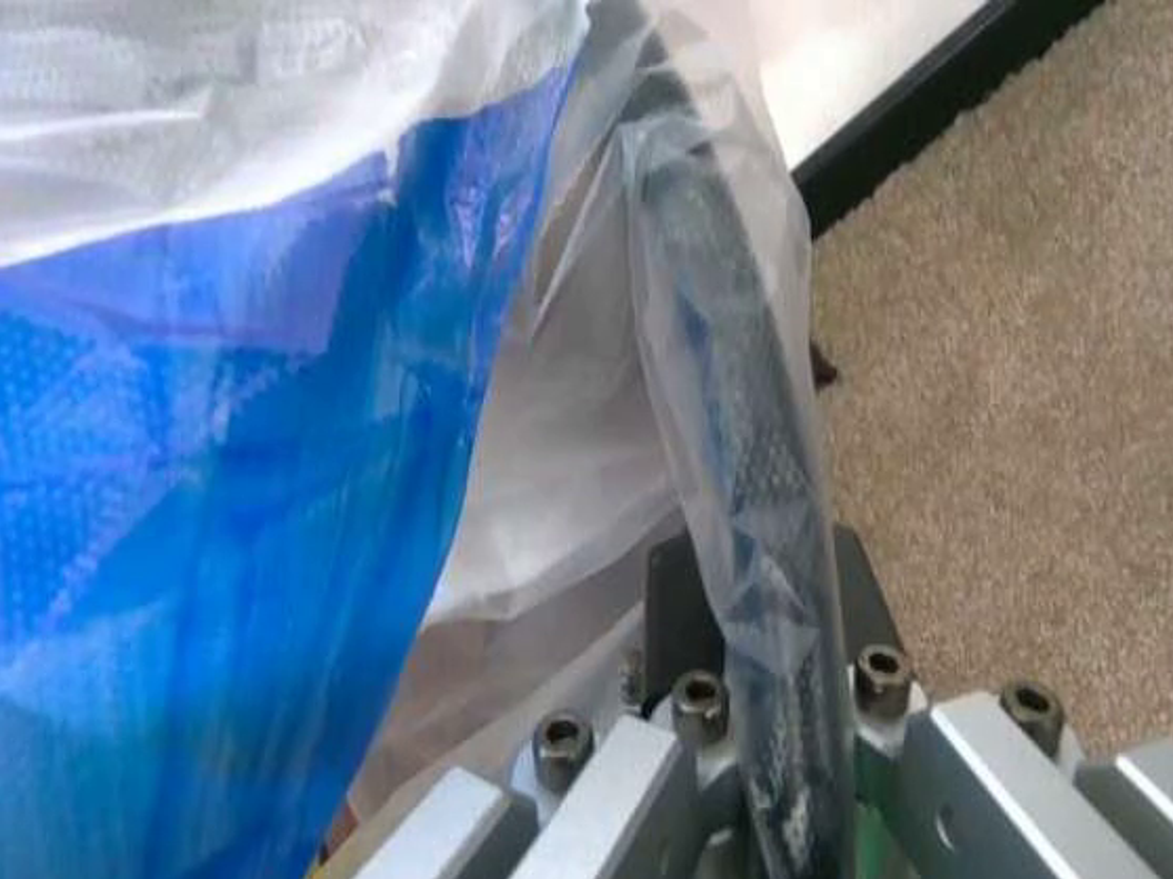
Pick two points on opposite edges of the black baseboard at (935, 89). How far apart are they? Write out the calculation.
Physical span: about 4.0 cm
Opposite edges: (915, 65), (955, 114)
Span in the image = sqrt((955 - 915)^2 + (114 - 65)^2) = 63 px
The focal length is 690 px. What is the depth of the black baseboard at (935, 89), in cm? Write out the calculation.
Distance = focal length * physical span / span in the image = 690 * 4.0 / 63 = 43.8 cm
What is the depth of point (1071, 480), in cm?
36.6
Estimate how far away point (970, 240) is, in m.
0.423
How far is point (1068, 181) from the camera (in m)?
0.401
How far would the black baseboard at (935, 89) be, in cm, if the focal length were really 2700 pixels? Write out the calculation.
Distance = focal length * physical span / span in the image = 2700 * 4.0 / 63 = 171.4 cm
